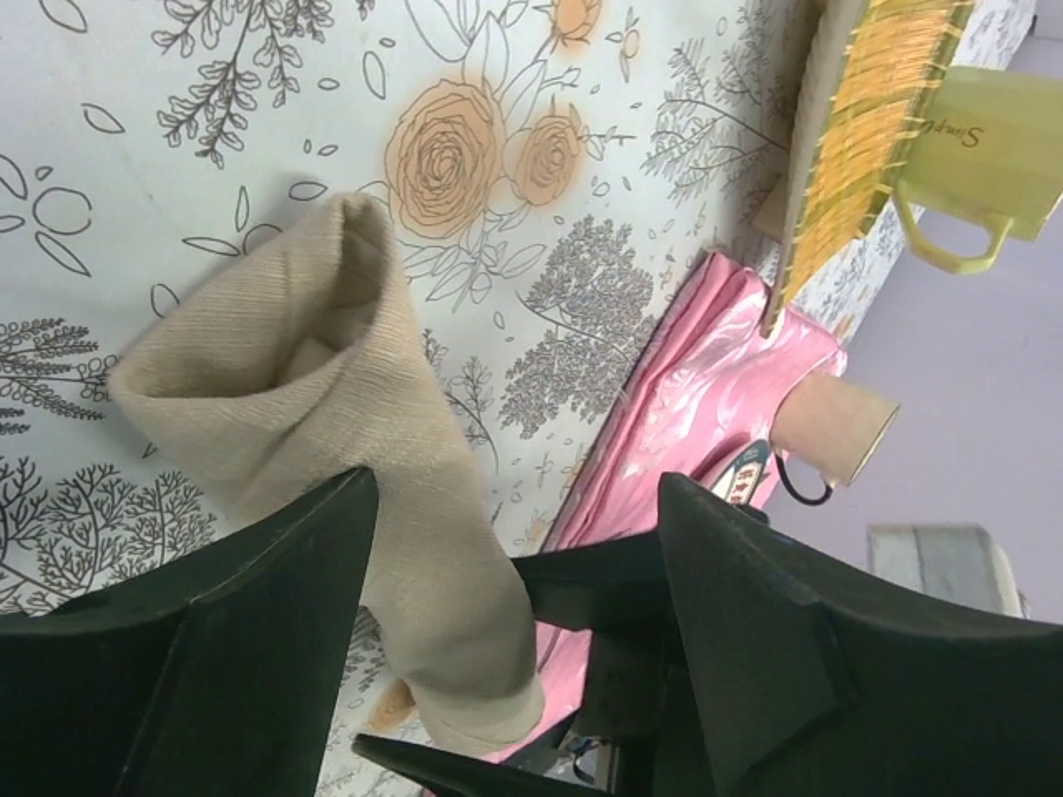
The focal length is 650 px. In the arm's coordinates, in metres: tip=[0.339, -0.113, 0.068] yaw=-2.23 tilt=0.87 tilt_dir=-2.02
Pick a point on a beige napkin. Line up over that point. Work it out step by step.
Beige napkin: at (286, 377)
Spot straight below the gripper: (450, 441)
Error right in the image ≈ -0.023 m
Error up in the image ≈ 0.020 m
Image right, in the arm's axes = (cos(yaw), sin(yaw)) = (cos(-2.23), sin(-2.23)) = (-0.612, -0.790)
Image up, in the arm's axes = (-sin(yaw), cos(yaw)) = (0.790, -0.612)
Move = error right · image right + error up · image up = -0.023 · (-0.612, -0.790) + 0.020 · (0.790, -0.612) = (0.030, 0.006) m
Target = tip + move = (0.339, -0.113) + (0.030, 0.006) = (0.369, -0.107) m
Length of the move = √(0.030² + 0.006²) = 0.031 m
Lined up before the move (within 0.02 m)? 0.031 ≥ 0.02, so no
